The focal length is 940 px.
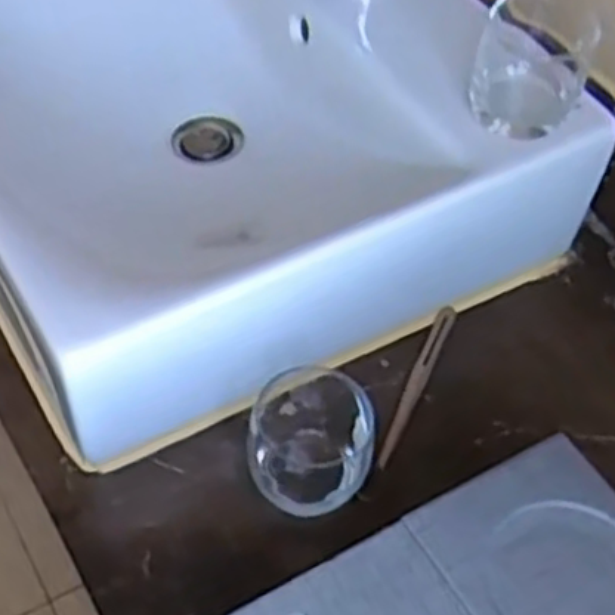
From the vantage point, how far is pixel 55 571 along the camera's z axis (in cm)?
125.1

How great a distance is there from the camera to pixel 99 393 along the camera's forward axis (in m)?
0.59

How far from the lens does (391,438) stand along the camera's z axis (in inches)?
26.95

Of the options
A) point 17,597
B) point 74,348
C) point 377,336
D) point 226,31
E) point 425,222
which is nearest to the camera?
point 74,348

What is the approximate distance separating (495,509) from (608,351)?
28.3 centimetres

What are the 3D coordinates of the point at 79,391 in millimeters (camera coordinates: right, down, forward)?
(-142, 52, 575)

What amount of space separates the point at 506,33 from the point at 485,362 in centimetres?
23.5

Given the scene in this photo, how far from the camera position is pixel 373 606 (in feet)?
1.53

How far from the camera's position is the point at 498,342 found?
740mm

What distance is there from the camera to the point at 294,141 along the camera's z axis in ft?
2.67

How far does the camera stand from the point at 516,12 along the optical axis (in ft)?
2.21

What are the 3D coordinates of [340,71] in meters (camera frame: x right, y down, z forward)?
(0.027, -0.198, 0.821)

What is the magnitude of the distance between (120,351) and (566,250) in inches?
15.57

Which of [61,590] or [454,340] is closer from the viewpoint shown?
[454,340]

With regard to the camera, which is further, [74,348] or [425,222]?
[425,222]

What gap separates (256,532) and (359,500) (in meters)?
0.07

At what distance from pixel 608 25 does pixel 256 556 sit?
0.48 metres

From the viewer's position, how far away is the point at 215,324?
23.54 inches

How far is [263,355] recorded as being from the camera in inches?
25.65

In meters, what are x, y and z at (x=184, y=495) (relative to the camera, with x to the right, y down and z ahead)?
(-0.085, 0.130, 0.638)

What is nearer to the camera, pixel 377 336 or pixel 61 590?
pixel 377 336

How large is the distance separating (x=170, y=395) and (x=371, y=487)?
0.493ft

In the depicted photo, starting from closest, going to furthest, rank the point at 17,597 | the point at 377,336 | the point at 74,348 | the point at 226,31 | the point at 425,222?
1. the point at 74,348
2. the point at 425,222
3. the point at 377,336
4. the point at 226,31
5. the point at 17,597
